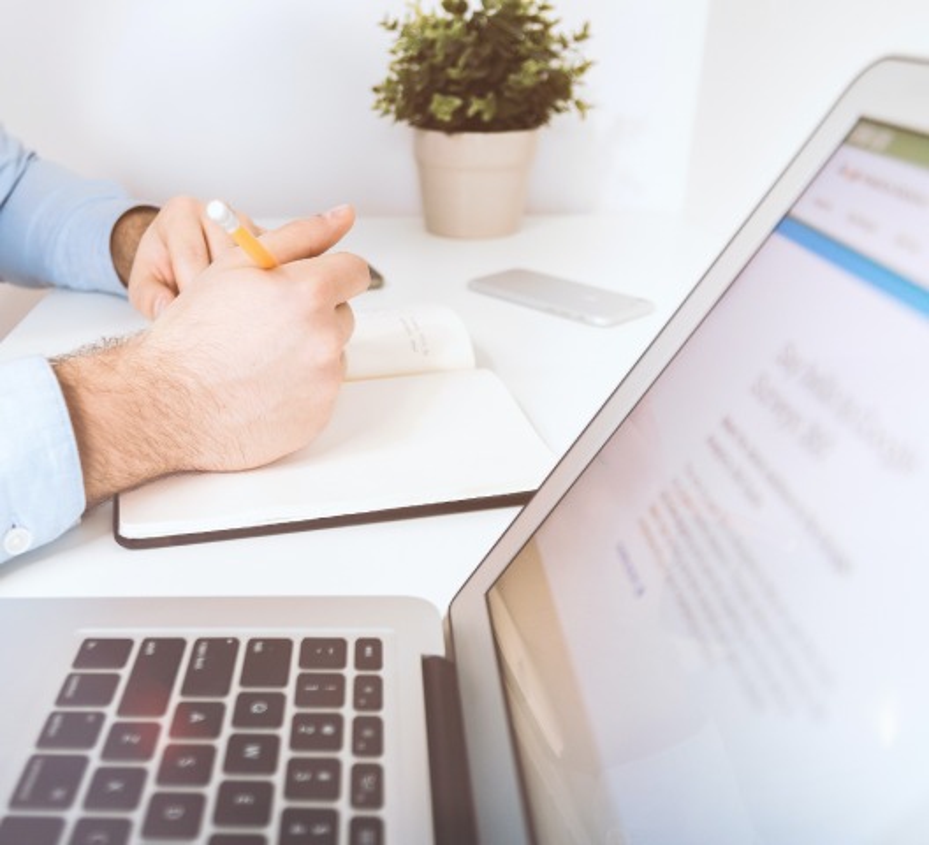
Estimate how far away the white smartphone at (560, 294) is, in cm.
81.4
